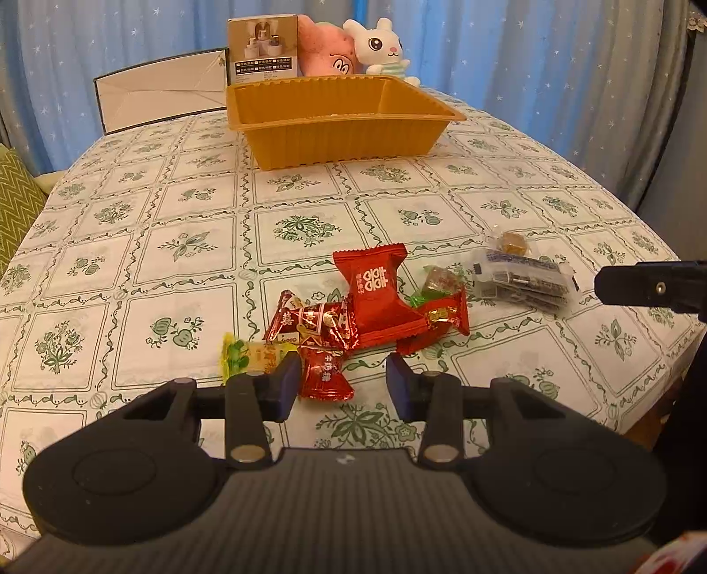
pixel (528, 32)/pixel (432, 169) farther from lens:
pixel (528, 32)
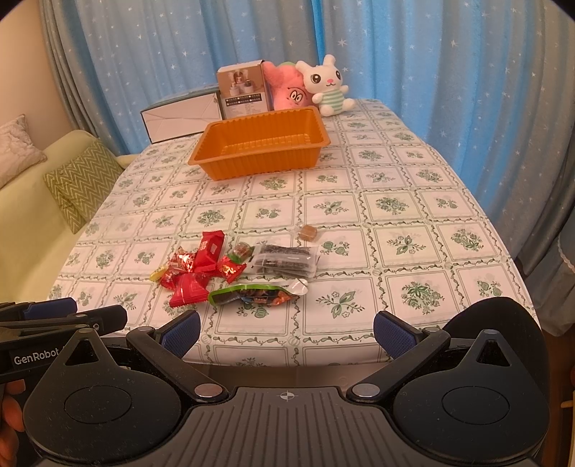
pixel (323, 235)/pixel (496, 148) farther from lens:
pixel (496, 148)
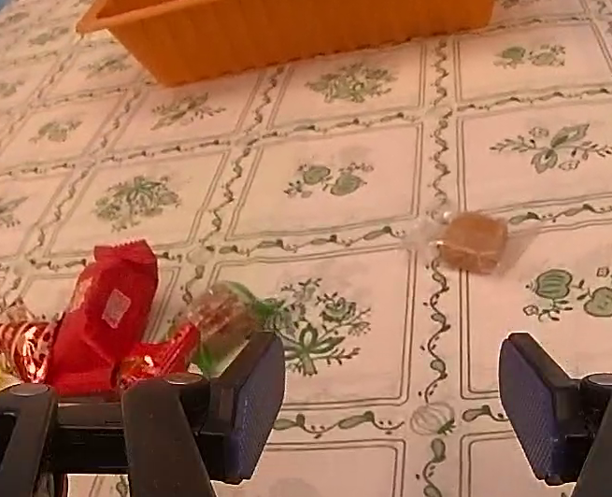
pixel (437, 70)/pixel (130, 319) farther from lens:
pixel (437, 70)
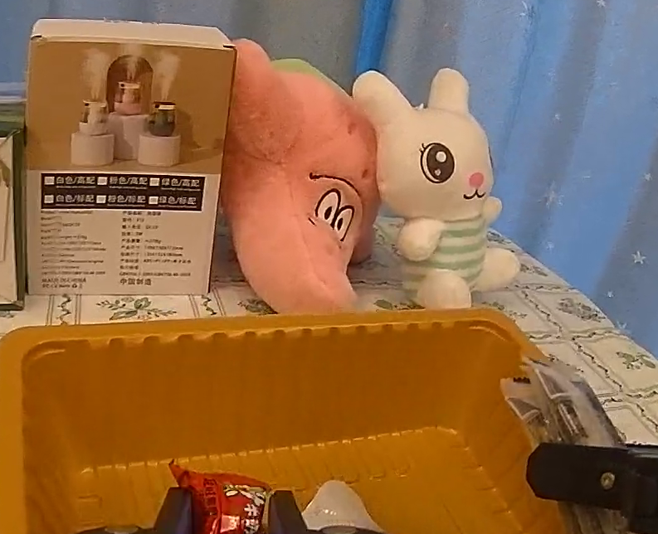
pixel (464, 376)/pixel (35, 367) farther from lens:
pixel (464, 376)
